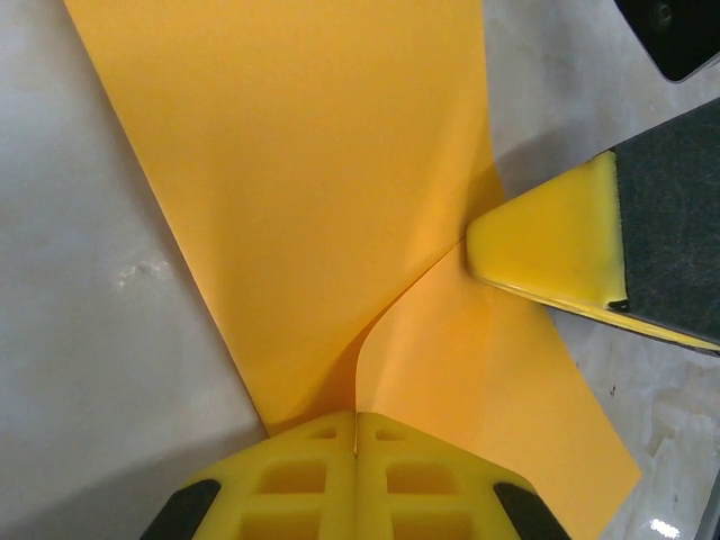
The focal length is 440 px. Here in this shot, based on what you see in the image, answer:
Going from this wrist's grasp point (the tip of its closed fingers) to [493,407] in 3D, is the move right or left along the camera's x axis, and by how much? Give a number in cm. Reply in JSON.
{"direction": "right", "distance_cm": 4.0}

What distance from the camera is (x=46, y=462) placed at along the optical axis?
65mm

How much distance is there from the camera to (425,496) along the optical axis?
61 mm

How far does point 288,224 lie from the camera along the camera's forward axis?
91 mm

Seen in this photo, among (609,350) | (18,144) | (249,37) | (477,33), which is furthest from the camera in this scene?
(609,350)

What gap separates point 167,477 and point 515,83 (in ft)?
0.486

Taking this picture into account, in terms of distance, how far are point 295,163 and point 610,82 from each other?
0.169 metres

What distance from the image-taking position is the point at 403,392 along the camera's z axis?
0.350ft

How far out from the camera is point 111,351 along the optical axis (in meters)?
0.071

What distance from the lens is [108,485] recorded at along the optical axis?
70 mm

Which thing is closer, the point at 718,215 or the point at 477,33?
the point at 718,215

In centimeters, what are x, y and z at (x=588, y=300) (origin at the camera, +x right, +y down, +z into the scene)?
(5.2, 0.6, 9.7)

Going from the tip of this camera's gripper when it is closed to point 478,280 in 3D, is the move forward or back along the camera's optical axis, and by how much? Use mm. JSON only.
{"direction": "forward", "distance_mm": 33}

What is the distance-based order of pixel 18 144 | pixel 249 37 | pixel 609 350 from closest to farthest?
pixel 18 144 < pixel 249 37 < pixel 609 350

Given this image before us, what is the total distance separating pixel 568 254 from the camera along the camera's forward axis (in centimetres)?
10.0

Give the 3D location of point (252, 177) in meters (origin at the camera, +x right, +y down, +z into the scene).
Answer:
(-0.020, -0.019, 0.086)

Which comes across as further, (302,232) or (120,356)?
(302,232)

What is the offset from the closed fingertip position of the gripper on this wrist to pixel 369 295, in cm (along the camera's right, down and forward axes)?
(0.3, -2.9, 0.9)

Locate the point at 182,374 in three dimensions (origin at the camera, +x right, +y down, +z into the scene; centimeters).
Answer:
(-3.0, 1.8, 7.8)

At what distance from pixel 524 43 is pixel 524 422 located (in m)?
0.126

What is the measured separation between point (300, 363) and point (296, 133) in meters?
0.048

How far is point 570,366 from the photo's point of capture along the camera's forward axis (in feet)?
0.516

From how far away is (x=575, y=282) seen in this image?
9.9 cm

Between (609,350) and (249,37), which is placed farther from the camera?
(609,350)

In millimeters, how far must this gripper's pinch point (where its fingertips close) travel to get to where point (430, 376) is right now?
28

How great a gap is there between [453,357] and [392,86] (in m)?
0.072

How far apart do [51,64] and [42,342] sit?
0.140 feet
